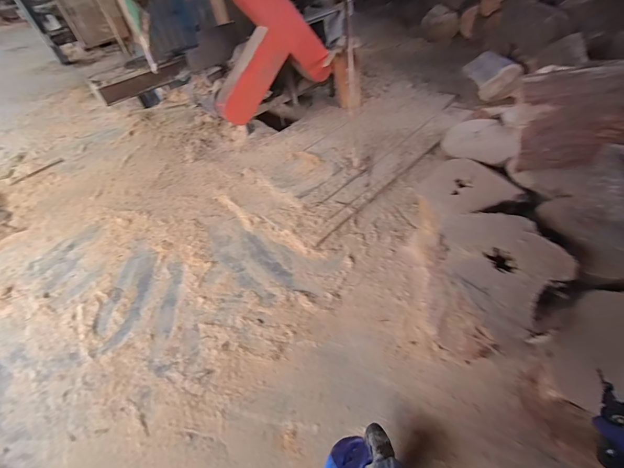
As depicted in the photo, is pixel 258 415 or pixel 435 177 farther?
pixel 435 177

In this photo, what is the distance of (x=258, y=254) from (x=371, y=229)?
2.598 feet

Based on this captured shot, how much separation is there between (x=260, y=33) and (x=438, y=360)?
104.44 inches

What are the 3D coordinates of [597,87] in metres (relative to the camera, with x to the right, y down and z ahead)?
(1.090, -0.559, 1.152)

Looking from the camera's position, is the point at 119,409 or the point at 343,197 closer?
the point at 119,409

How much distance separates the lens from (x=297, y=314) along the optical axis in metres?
1.700

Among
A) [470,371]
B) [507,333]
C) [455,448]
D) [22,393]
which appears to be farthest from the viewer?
[22,393]

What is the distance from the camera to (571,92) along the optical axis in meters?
1.219

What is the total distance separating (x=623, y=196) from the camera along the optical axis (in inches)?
39.67

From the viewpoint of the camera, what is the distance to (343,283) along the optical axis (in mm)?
1824

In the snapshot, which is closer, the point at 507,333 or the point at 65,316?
the point at 507,333

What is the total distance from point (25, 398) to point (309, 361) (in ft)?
4.842

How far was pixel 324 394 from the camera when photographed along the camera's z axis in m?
1.423

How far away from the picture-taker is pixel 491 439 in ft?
4.061

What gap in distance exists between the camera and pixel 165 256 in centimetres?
207.0

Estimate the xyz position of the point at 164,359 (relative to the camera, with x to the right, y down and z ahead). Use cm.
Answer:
(-78.7, 67.2, 161.1)

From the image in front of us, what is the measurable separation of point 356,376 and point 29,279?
2.256 metres

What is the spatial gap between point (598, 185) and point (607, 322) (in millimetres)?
489

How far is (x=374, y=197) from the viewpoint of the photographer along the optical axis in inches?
88.88

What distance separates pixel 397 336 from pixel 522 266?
2.285ft

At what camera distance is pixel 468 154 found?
1969 millimetres

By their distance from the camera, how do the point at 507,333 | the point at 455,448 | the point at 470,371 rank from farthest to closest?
1. the point at 470,371
2. the point at 455,448
3. the point at 507,333

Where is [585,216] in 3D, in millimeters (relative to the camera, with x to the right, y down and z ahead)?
(988, -63, 1090)
